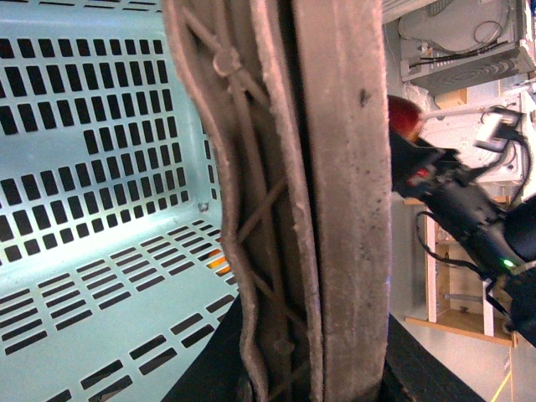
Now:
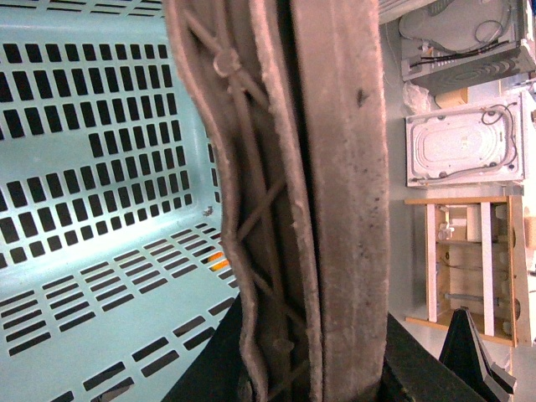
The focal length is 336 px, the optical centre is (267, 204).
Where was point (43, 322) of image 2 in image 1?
[40, 321]
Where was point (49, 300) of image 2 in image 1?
[45, 298]
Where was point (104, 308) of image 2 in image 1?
[101, 306]
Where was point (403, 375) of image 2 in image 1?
on the gripper
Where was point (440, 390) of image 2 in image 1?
on the gripper
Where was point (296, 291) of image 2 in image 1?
moved
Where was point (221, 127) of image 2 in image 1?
moved
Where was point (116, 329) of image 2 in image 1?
[114, 331]
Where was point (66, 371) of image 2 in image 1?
[64, 373]
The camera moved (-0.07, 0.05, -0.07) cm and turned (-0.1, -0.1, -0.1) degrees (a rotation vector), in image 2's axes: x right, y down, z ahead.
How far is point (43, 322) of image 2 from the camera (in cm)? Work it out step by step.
Match in image 1: (40, 321)
Lens distortion: small
Corrected for the turn = (40, 321) rotated by (0.1, 0.1, 0.1) degrees = (41, 320)
Parallax in x = 41 − 43 = -2 px, too small to triangulate
Depth ≈ 24.1 cm
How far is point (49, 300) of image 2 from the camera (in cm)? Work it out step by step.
Match in image 1: (45, 298)
Lens distortion: small
Corrected for the turn = (45, 298) rotated by (0.1, 0.1, 0.1) degrees = (46, 297)
Parallax in x = 46 − 49 = -3 px, too small to triangulate
Depth ≈ 26.2 cm
